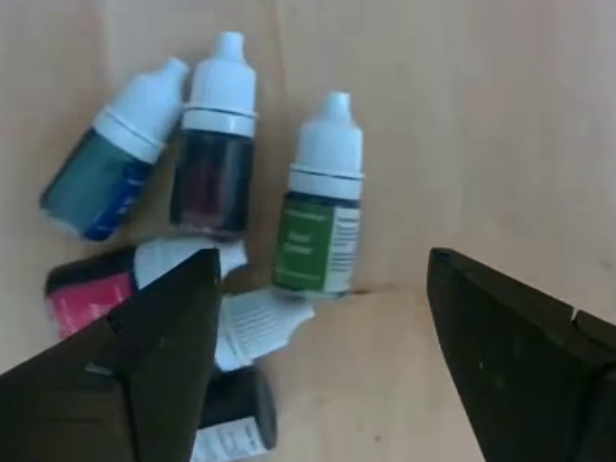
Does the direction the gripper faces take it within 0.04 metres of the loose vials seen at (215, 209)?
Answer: yes
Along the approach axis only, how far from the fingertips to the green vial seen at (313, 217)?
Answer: around 0.9 centimetres
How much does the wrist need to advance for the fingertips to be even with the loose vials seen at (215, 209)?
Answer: around 1.3 centimetres
